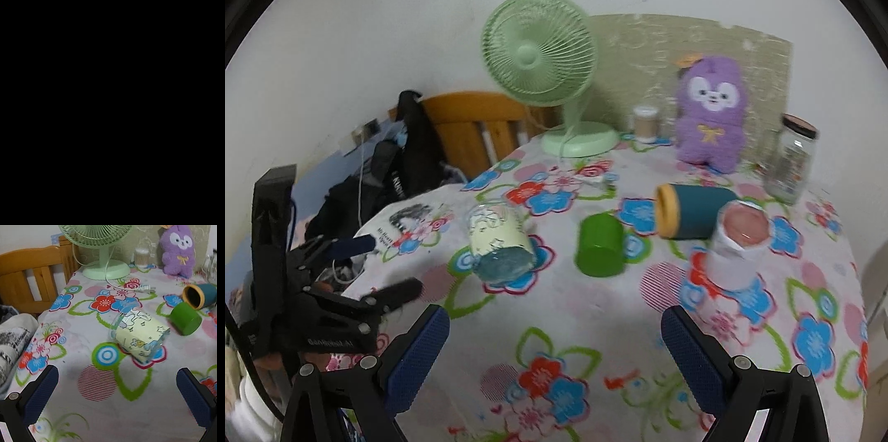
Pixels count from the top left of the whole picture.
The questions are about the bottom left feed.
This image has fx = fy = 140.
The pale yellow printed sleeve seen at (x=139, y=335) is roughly 5.4 cm across.
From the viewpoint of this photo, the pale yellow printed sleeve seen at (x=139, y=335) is 19.1 cm away.
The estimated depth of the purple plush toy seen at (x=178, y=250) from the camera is 42.7 cm.
